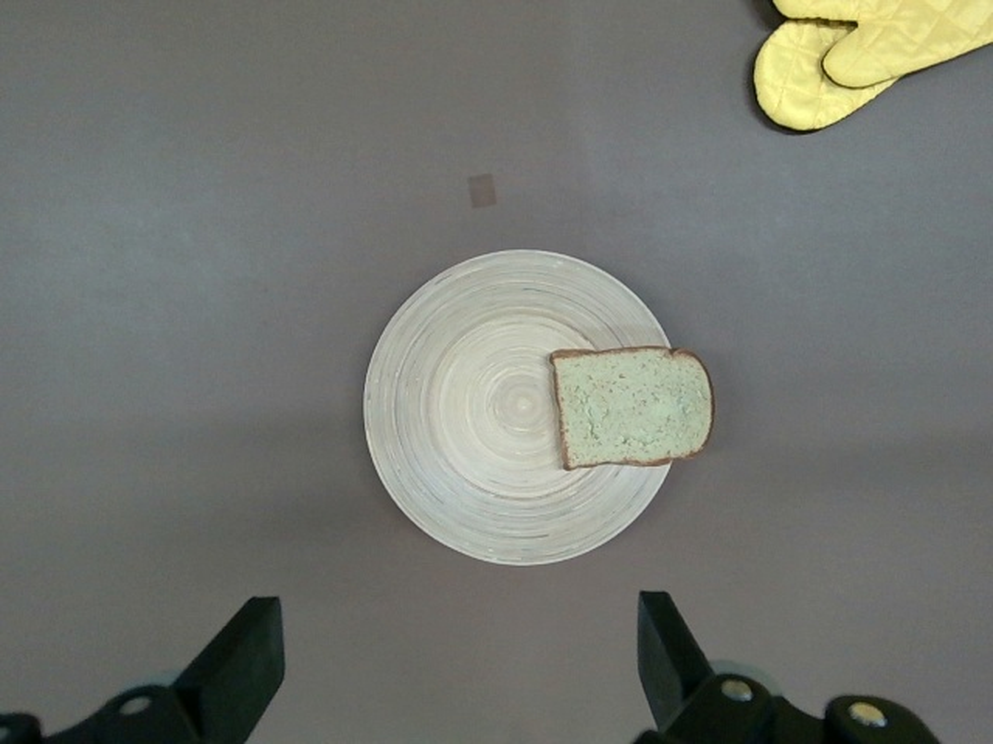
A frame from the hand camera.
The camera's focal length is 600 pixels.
in-plane offset from the gripper's centerline to the plate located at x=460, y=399:
left 3.1 cm; up 0.4 cm
claw alignment to the bread:
right 13.4 cm; up 0.2 cm
remaining stroke from the gripper tips to the plate:
43.3 cm
